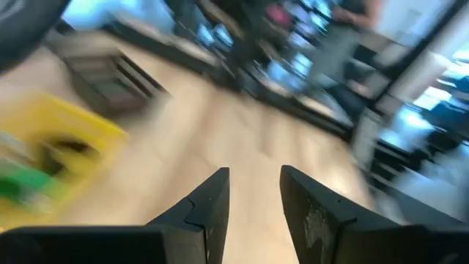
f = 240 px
From the wrist camera view, how far is the yellow tray seen at [42, 116] from the fingertips?
(1) 0.211 m (2) 0.588 m (3) 0.297 m (4) 0.418 m
(3)
